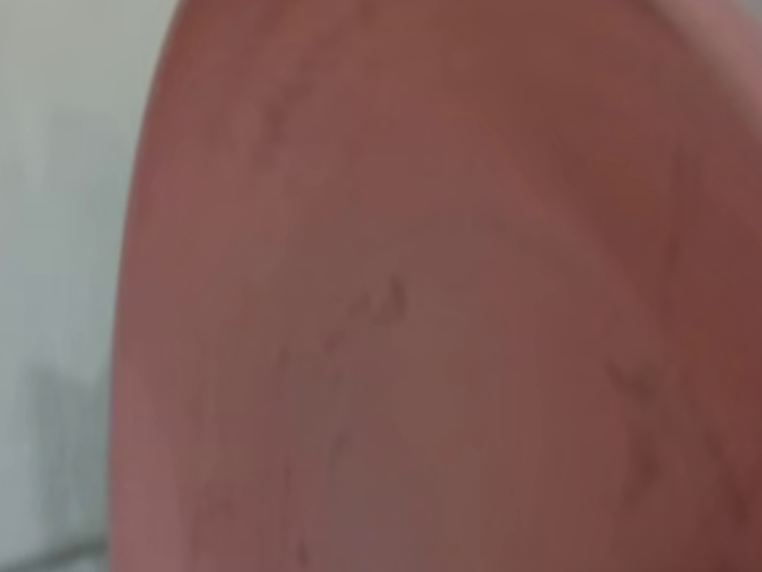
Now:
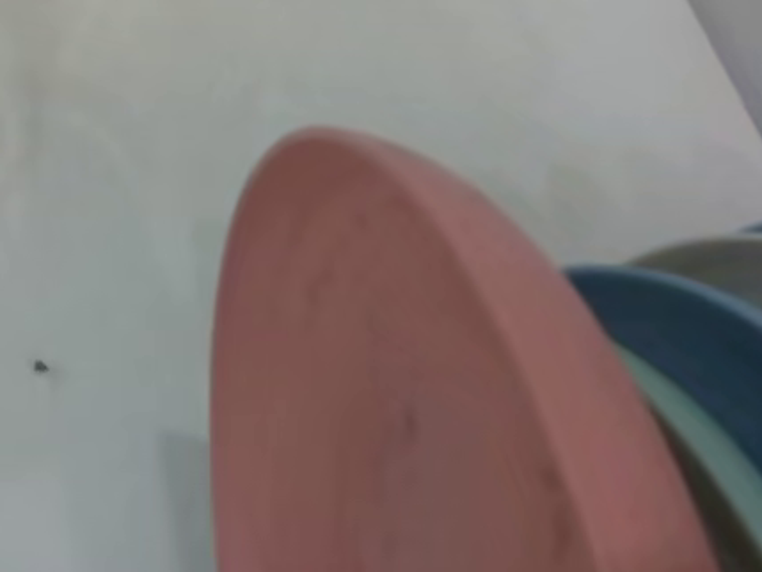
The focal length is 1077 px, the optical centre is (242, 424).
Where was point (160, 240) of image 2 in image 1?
[8, 128]
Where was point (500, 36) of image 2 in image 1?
out of view
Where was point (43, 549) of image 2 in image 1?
out of view
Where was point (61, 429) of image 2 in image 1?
out of view
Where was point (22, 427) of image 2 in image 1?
out of view
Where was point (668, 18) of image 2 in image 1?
out of view
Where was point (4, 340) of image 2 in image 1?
out of view
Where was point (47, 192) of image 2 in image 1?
out of view
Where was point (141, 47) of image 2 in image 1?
out of view
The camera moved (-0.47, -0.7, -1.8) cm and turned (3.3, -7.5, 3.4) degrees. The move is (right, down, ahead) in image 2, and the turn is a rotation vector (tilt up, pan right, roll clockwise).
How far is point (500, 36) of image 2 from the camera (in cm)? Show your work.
Match in image 1: out of view, so can't triangulate
Estimated depth ≈ 45.3 cm
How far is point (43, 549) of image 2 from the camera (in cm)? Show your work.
Match in image 1: out of view, so can't triangulate
Estimated depth ≈ 34.0 cm
